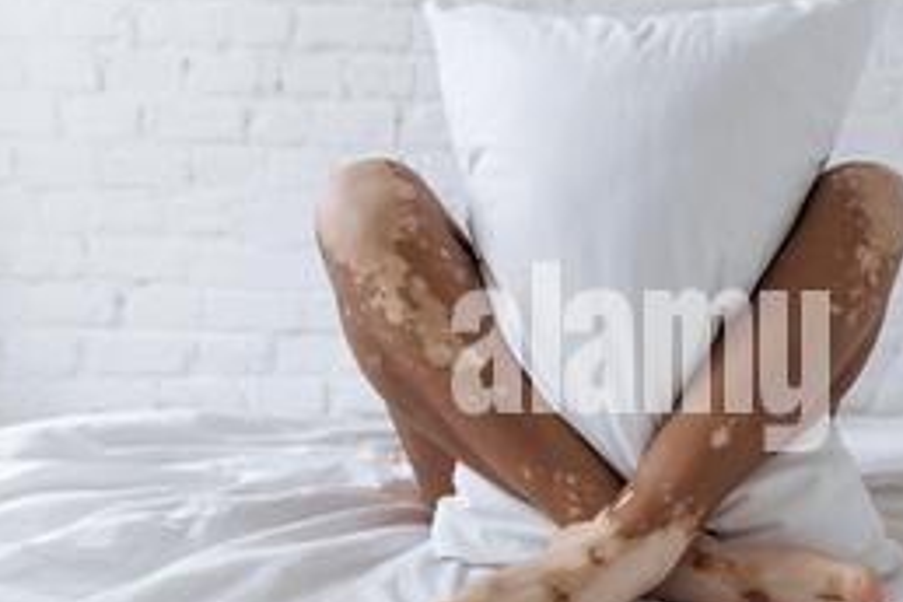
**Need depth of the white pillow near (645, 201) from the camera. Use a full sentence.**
The camera sees the white pillow near (645, 201) at a depth of 230.6 centimeters.

